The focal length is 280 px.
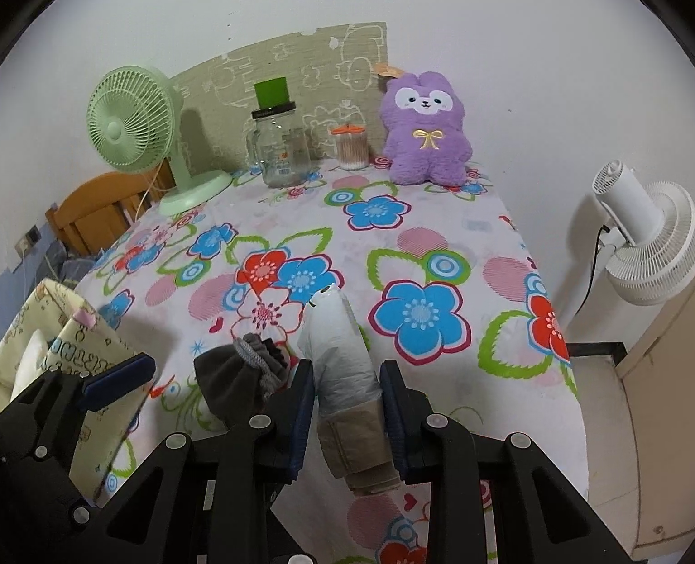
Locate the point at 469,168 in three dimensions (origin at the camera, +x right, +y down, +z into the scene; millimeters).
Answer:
(217, -207, 438)

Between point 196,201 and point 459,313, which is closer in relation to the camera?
point 459,313

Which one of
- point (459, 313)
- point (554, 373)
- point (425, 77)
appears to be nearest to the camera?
point (554, 373)

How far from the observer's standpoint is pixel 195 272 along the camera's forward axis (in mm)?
296

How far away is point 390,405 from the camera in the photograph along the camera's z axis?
3.52 inches

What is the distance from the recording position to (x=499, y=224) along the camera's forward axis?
30.0cm

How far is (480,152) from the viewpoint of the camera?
46.5cm

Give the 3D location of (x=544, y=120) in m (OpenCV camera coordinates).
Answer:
(0.387, -0.327, 0.378)

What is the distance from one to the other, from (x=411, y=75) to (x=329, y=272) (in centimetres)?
39.4

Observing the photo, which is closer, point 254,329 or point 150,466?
point 150,466

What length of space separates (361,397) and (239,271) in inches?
8.84

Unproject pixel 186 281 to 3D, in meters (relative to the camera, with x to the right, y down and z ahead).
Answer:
(-0.186, -0.003, 0.286)

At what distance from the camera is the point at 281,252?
0.980ft

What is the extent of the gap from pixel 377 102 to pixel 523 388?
1.655ft

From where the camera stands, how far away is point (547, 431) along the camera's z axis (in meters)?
0.127

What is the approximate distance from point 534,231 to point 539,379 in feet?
1.750

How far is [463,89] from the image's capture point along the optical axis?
38.9 centimetres

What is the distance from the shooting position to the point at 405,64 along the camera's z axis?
0.380 m

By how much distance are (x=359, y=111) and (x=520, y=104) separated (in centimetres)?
31.7

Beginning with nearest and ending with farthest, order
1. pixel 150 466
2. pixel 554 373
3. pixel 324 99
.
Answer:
pixel 150 466 → pixel 554 373 → pixel 324 99

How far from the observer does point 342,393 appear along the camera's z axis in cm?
10.3

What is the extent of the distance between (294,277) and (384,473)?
0.660ft

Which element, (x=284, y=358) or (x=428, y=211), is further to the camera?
(x=428, y=211)
